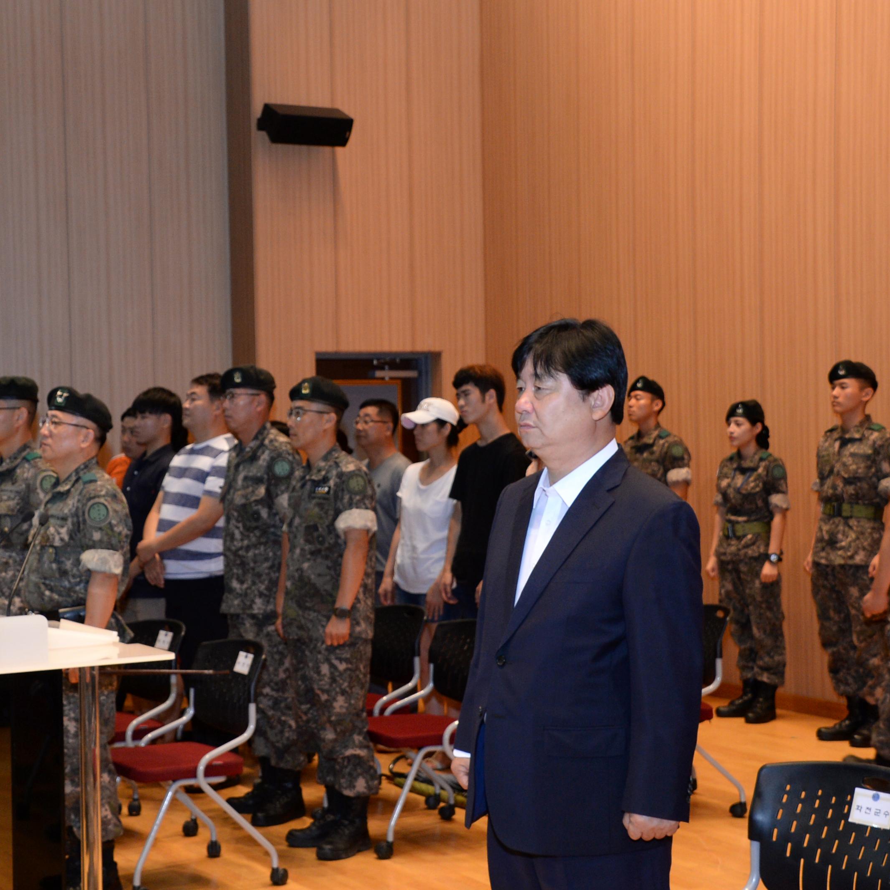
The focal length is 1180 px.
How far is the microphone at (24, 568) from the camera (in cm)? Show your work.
Opposite edges: (43, 524), (5, 614)
Actual size across the line of sight ≈ 32.5 cm
Apparent size = √((43 − 5)² + (614 − 524)²) = 98 px
Depth = focal length × actual size ÷ apparent size = 1180 × 32.5 ÷ 98 = 391.3 cm
